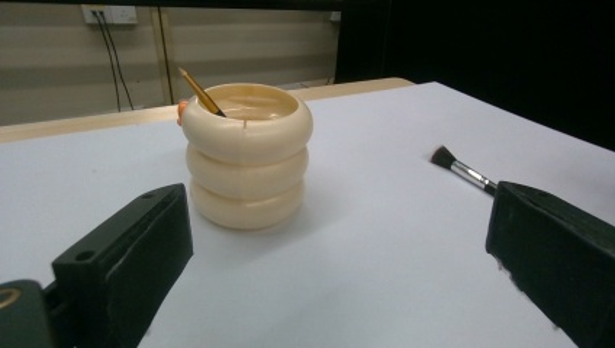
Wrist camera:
[INFO] breadth of the cup (centimeters): 9.6
[INFO] the brush at pixel (x=203, y=97) distance to camera (centimeters): 23.8
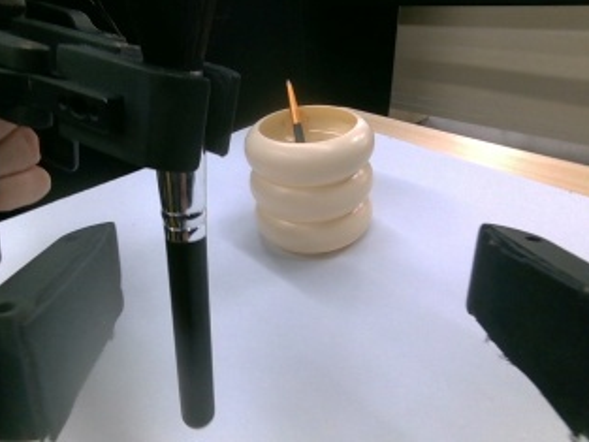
[INFO] the cup distance to camera (centimeters): 29.1
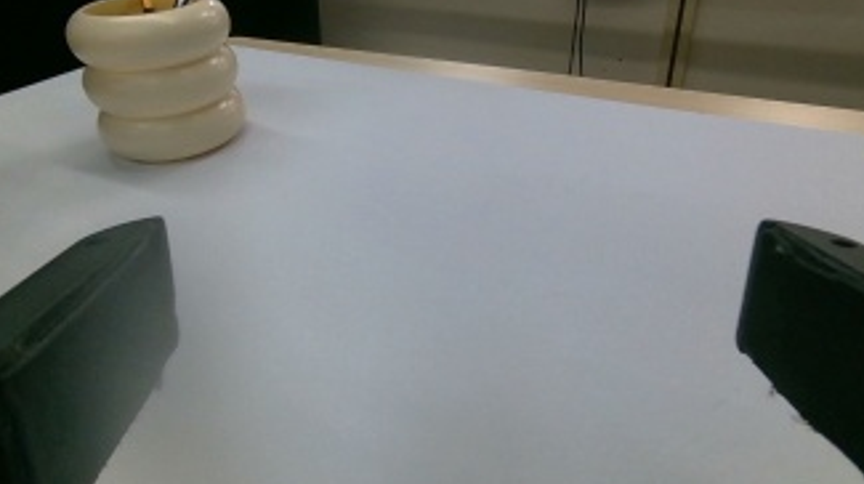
[INFO] the cup at pixel (x=155, y=57) distance to camera (centimeters): 35.4
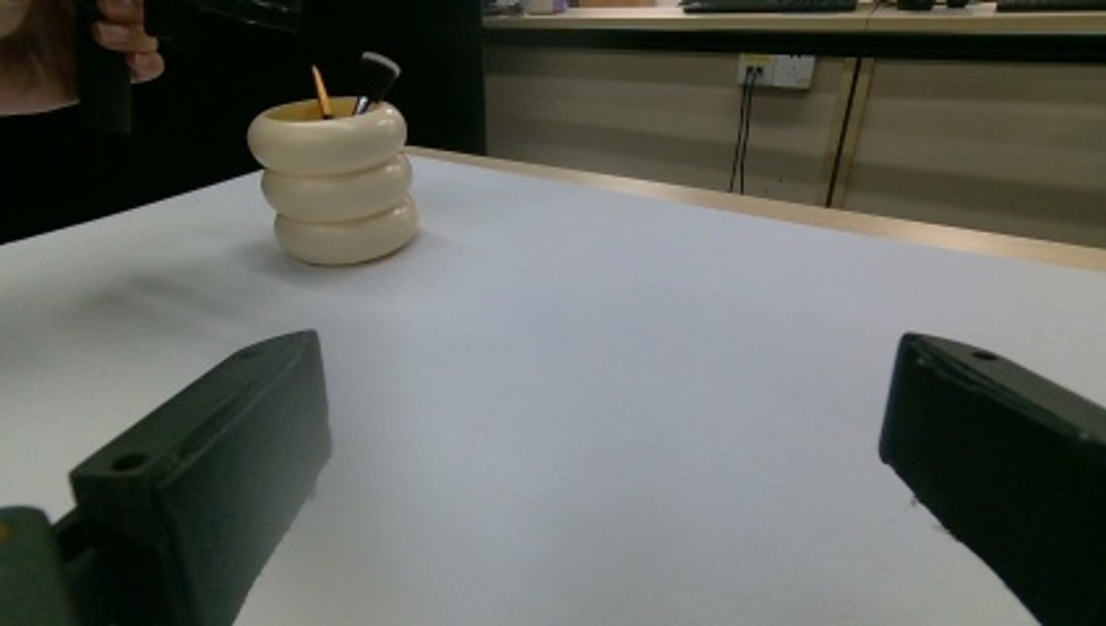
[INFO] the makeup brush at pixel (x=379, y=74) distance to camera (centimeters): 39.2
